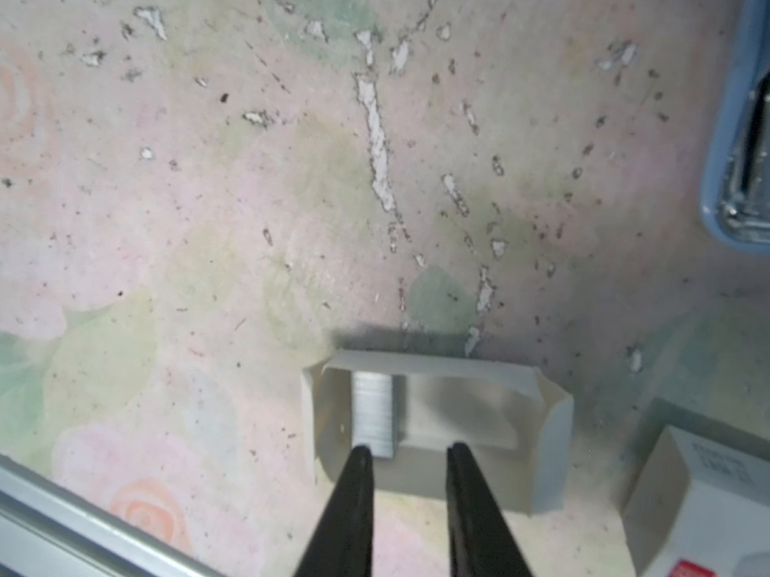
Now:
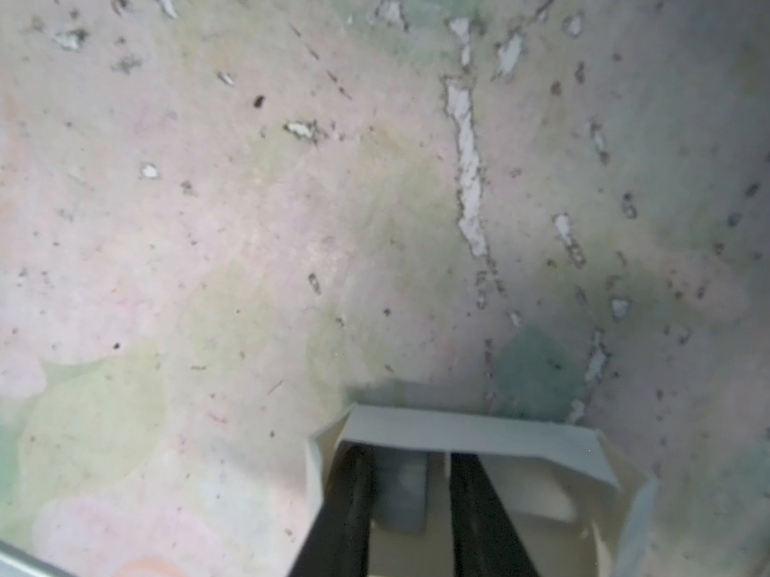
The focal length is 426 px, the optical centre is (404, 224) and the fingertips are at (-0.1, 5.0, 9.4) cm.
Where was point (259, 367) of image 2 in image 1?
[227, 307]
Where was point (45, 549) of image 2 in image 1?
[60, 474]
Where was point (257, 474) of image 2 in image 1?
[227, 401]
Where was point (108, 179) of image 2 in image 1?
[117, 161]
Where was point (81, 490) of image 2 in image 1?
[90, 419]
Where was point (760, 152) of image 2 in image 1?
[589, 120]
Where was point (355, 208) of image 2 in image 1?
[296, 175]
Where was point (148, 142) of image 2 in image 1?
[146, 131]
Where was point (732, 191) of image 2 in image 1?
[573, 151]
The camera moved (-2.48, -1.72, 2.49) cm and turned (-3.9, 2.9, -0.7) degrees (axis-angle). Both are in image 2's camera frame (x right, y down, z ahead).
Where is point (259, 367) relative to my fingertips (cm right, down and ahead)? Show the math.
In image 1: (227, 307)
Lens distortion: small
Without the rotation = (227, 307) rotated by (3.9, -2.9, 0.7) degrees = (202, 276)
Parallax in y = 276 - 367 = -91 px
Pixels from centre = 276 - 224 = 52 px
Depth = (focal length * move down - pixels from centre * move ahead) / parallax = (426 * (-1.72) - 52 * 2.49) / (-91) = (-732.72 - 129.48) / (-91) = -862.2 / (-91) = 9.5 cm
Right of the camera: about -3.2 cm
Down from the camera: about 3.0 cm
Offset = (right, down, depth) - fingertips = (-3.2, 3.0, 9.5) - (-0.1, 5.0, 9.4) = (-3.1, -2.0, 0.1) cm
Between the fingers? no
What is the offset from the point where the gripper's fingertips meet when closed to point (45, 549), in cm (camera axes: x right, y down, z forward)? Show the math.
In image 1: (60, 474)
Lens distortion: small
Without the rotation = (60, 474) rotated by (3.9, -2.9, 0.7) degrees = (34, 442)
Parallax in y = 442 - 549 = -107 px
Pixels from centre = 442 - 224 = 218 px
Depth = (focal length * move down - pixels from centre * move ahead) / parallax = (426 * (-1.72) - 218 * 2.49) / (-107) = (-732.72 - 542.82) / (-107) = -1275.54 / (-107) = 11.9 cm
Right of the camera: about -10.1 cm
Down from the camera: about 8.5 cm
Offset = (right, down, depth) - fingertips = (-10.1, 8.5, 11.9) - (-0.1, 5.0, 9.4) = (-10.0, 3.5, 2.5) cm
Between the fingers? no
